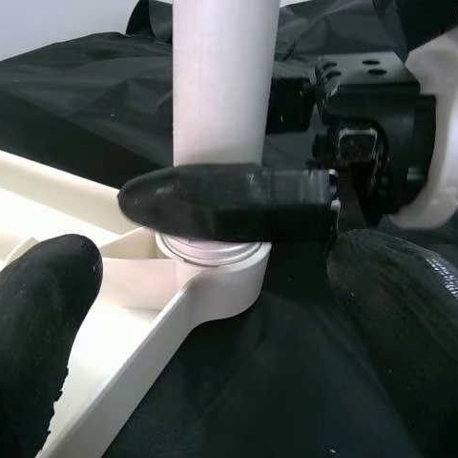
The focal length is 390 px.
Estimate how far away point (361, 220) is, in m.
0.131
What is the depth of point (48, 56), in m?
0.575
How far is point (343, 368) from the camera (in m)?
0.166
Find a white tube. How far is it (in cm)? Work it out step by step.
Pixel: (222, 37)
Edge pixels: (174, 82), (270, 82)
Size in the image = 270 - 174 = 96 px
True size ≈ 3.4 cm
Distance = focal length * true size / size in the image = 390 * 3.4 / 96 = 13.8 cm
